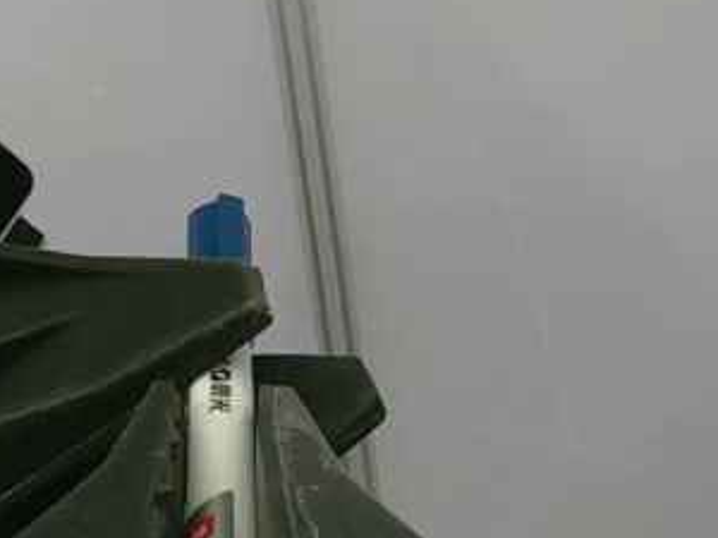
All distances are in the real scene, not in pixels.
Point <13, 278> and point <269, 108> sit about 31.9in from each other.
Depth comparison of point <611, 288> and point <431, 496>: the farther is point <431, 496>.
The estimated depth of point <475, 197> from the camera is 34.8in.
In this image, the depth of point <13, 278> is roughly 7.4in.
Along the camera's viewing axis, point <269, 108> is 38.6in out.
